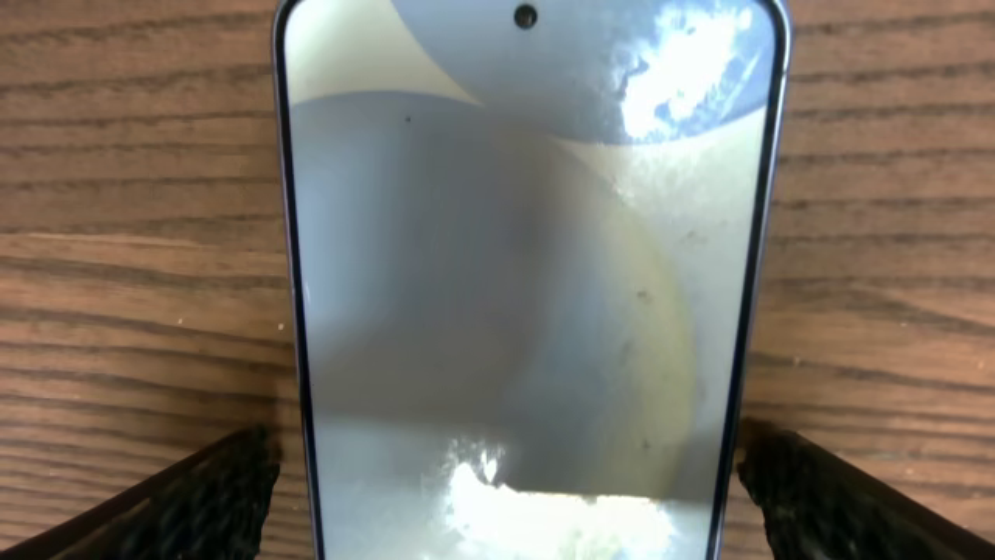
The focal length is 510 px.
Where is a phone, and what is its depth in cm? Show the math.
Pixel: (530, 142)
Edge pixels: (293, 280), (756, 280)
Size in pixels = 756 - 293 = 463 px
True size ~ 8.2 cm
Distance from the camera = focal length * true size / size in pixels = 510 * 8.2 / 463 = 9.0 cm
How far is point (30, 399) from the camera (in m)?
0.10
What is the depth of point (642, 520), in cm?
10.1
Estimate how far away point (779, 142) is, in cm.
8.3
